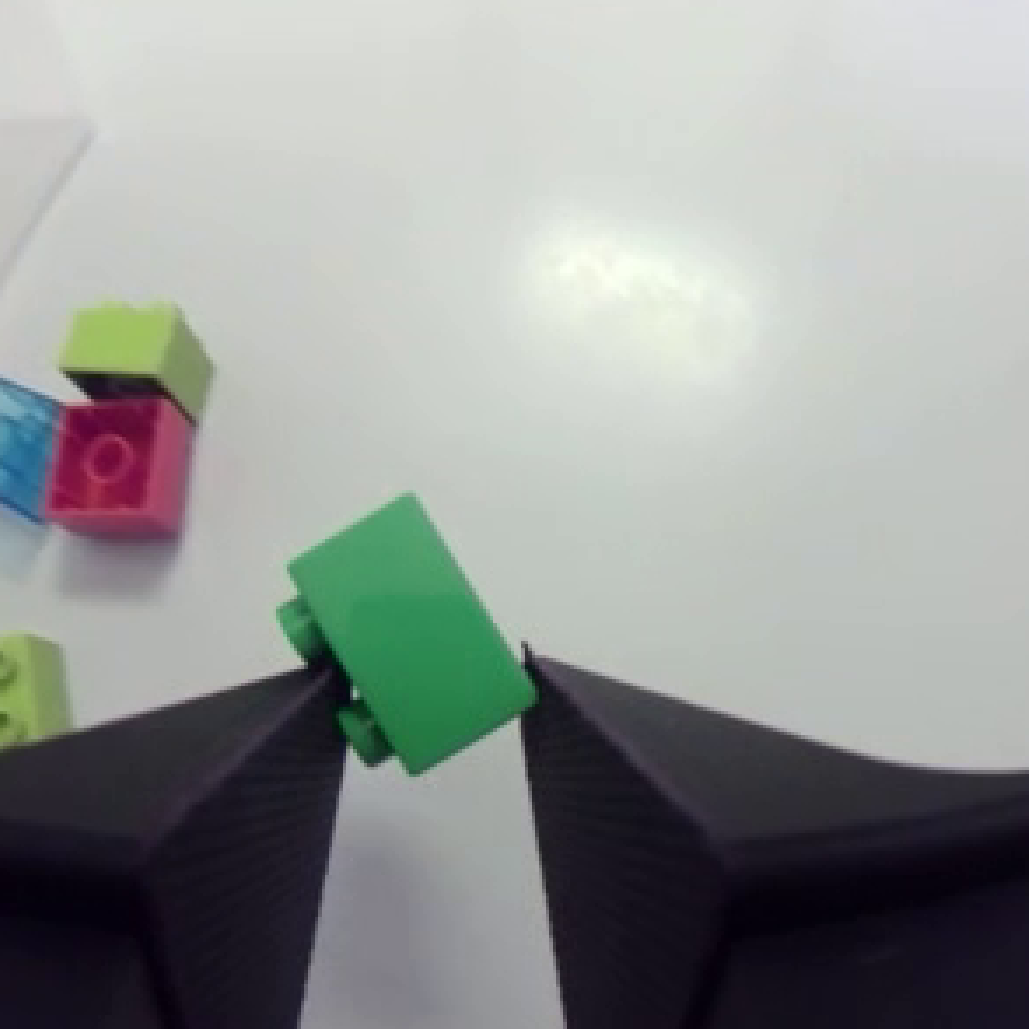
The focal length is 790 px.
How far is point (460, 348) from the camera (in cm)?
21.7
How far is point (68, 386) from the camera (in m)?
0.227
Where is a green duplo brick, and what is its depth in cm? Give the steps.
Pixel: (407, 624)
Edge pixels: (334, 532), (464, 748)
Span in the image = √((464 - 334)² + (748 - 532)²) = 252 px
Physical span ≈ 3.0 cm
Distance from the camera = focal length · physical span / span in the image = 790 · 3.0 / 252 = 9.4 cm
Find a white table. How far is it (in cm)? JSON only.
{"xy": [750, 313], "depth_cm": 21.3}
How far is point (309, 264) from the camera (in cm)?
23.4
